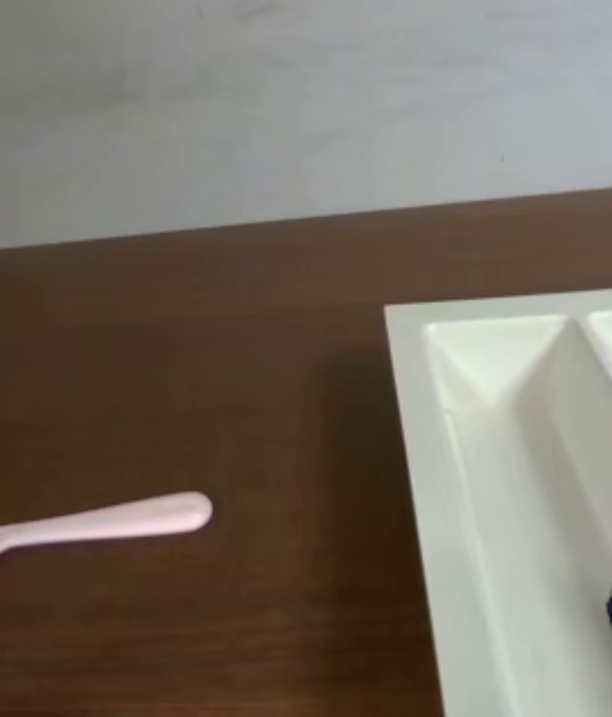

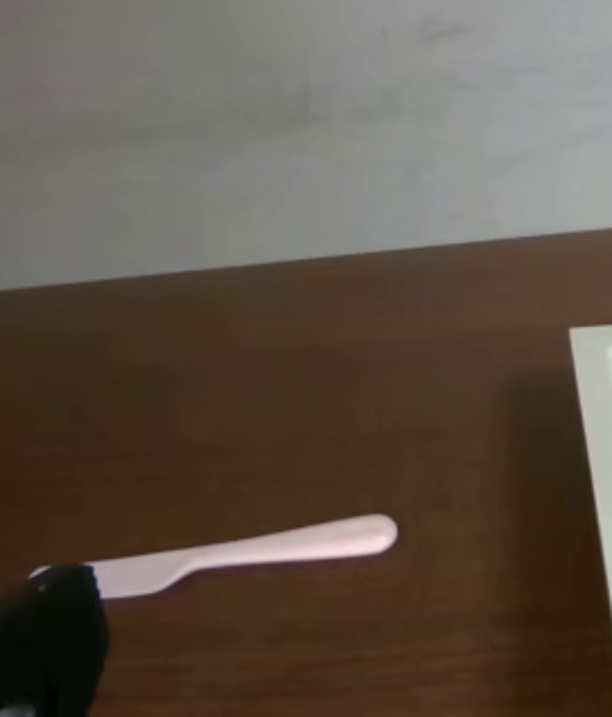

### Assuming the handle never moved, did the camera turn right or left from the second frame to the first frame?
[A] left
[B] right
B

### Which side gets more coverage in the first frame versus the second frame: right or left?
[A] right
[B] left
A

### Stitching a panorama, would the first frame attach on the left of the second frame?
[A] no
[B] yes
A

